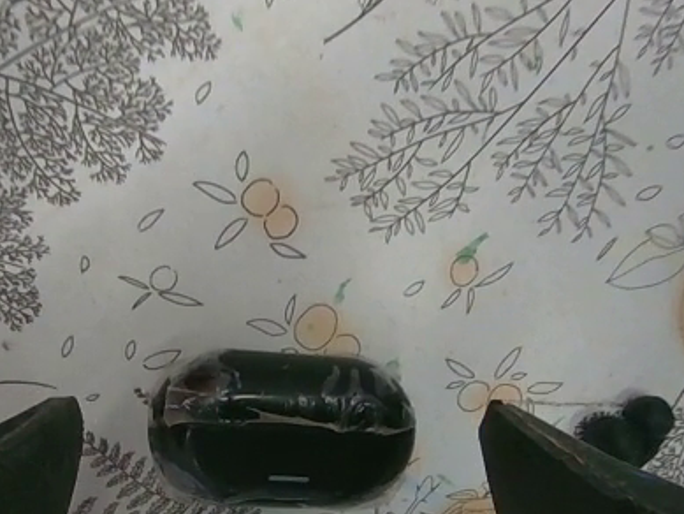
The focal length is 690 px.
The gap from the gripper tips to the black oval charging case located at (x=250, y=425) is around 1.4 centimeters.
